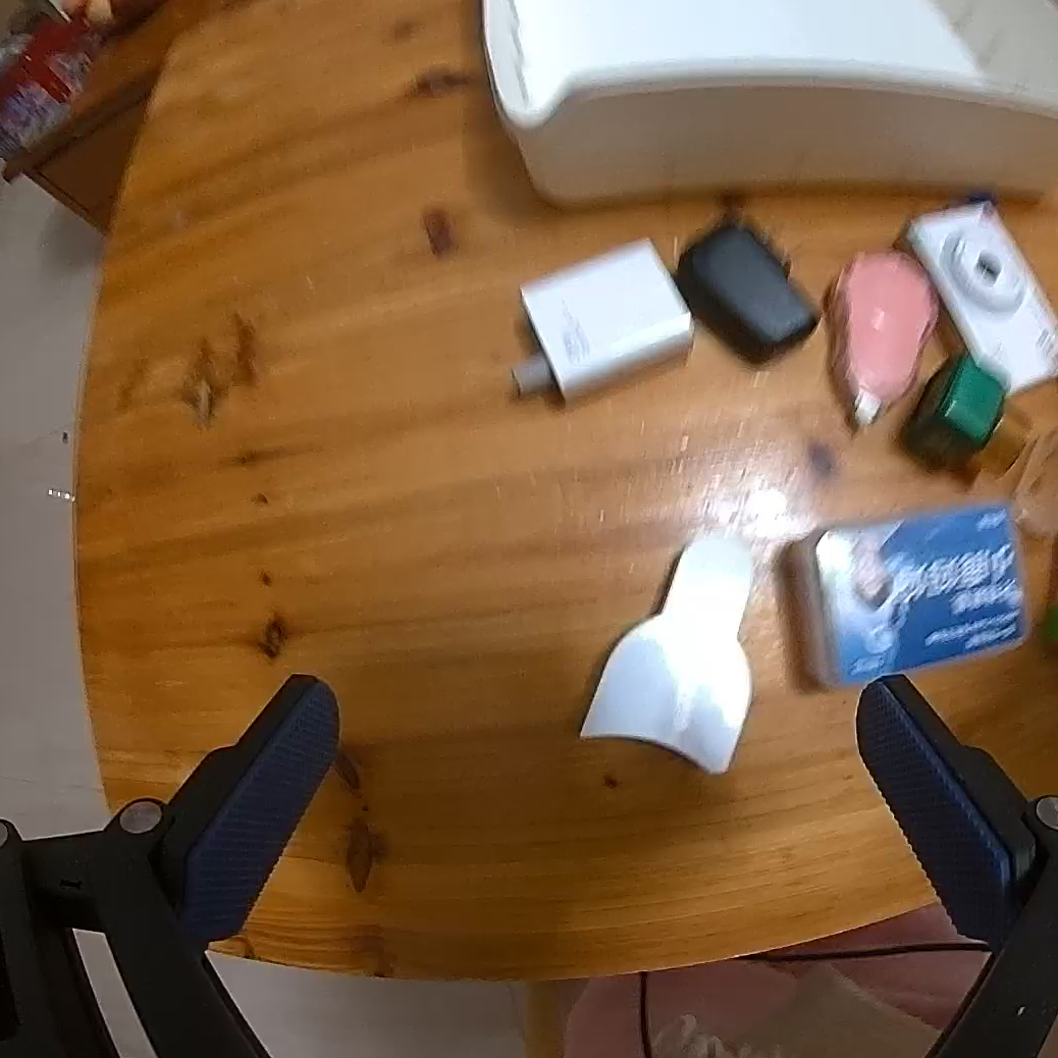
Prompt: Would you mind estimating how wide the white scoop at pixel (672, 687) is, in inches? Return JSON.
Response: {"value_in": 1.7}

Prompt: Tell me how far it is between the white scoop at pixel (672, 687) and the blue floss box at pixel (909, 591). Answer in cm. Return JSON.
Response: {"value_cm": 8.9}

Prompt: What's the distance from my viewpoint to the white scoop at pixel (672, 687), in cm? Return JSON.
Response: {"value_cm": 20.6}

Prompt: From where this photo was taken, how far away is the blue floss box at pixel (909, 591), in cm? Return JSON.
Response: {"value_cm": 19.5}

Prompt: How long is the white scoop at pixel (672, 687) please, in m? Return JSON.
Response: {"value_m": 0.077}

